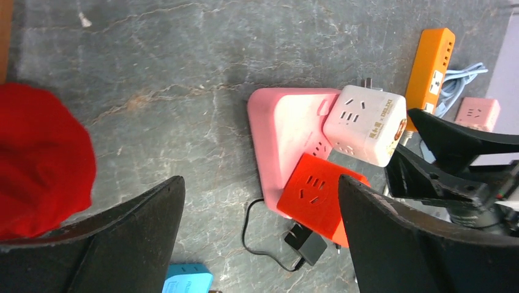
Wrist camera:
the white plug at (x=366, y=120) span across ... 6.9 centimetres.
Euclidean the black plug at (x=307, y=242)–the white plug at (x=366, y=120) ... 16.3 centimetres.
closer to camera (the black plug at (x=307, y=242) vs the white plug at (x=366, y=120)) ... The white plug.
